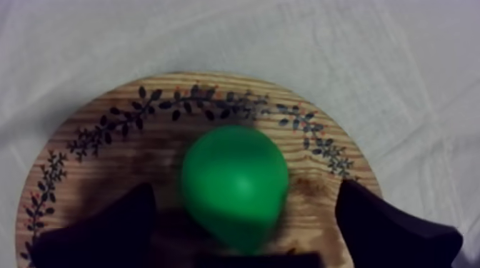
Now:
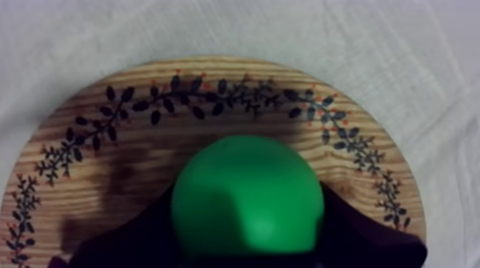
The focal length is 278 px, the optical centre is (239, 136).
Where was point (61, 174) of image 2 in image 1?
[90, 153]
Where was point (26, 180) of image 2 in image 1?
[56, 155]
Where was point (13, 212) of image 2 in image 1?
[39, 182]
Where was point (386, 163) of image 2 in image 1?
[354, 170]
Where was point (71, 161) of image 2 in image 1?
[101, 143]
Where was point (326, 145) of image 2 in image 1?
[306, 150]
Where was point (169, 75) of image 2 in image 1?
[190, 83]
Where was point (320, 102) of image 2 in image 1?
[303, 116]
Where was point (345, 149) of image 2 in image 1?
[321, 155]
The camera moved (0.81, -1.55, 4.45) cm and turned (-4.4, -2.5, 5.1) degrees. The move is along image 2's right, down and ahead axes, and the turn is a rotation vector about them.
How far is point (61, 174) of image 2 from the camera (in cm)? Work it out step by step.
Same point in image 1: (90, 153)
Lens distortion: too large to triangulate
Depth ≈ 13.9 cm
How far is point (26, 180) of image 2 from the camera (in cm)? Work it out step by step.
Same point in image 1: (56, 155)
Lens distortion: too large to triangulate
Depth ≈ 13.4 cm
